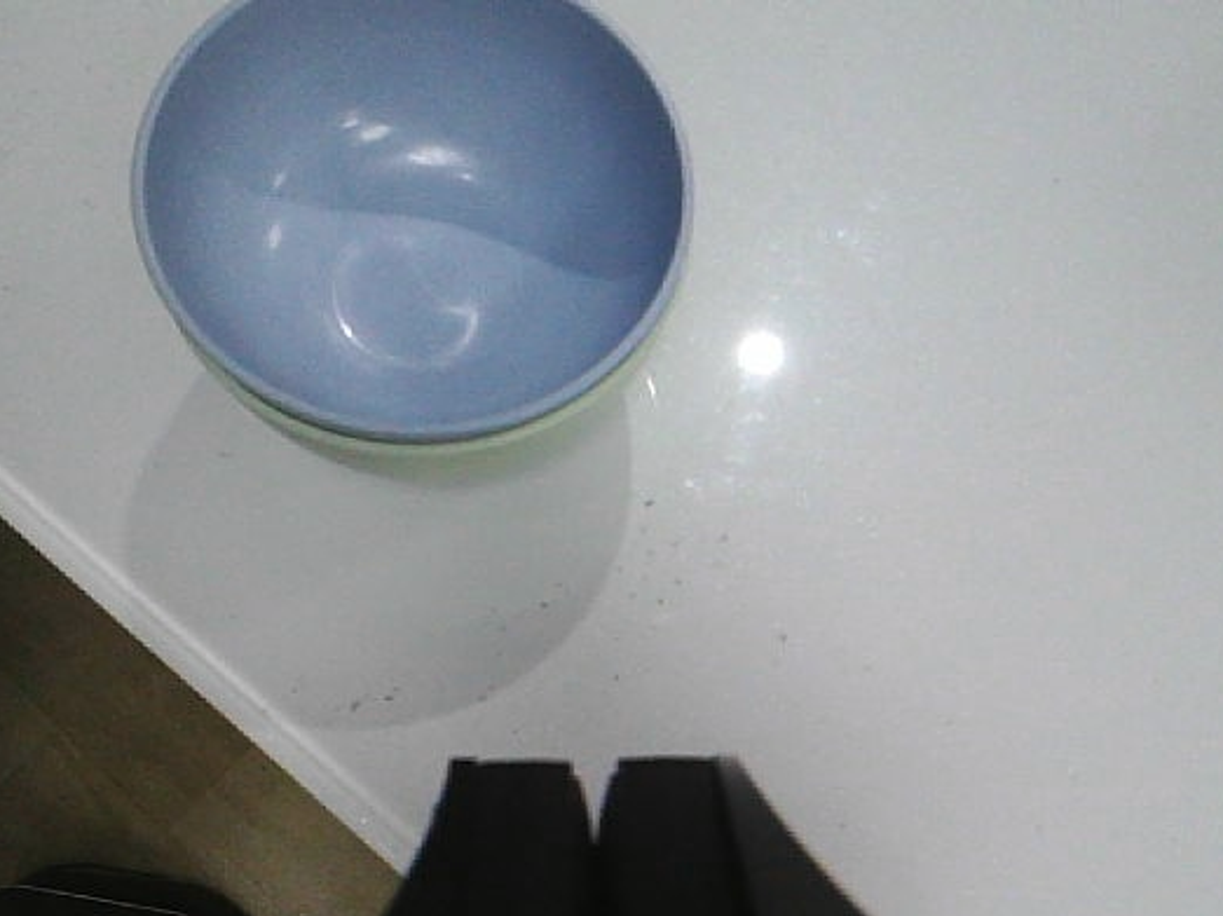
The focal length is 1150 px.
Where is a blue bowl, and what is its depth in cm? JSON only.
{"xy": [411, 209], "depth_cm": 34.2}
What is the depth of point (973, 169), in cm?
38.3
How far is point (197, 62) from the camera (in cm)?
28.7
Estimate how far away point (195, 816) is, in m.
0.98
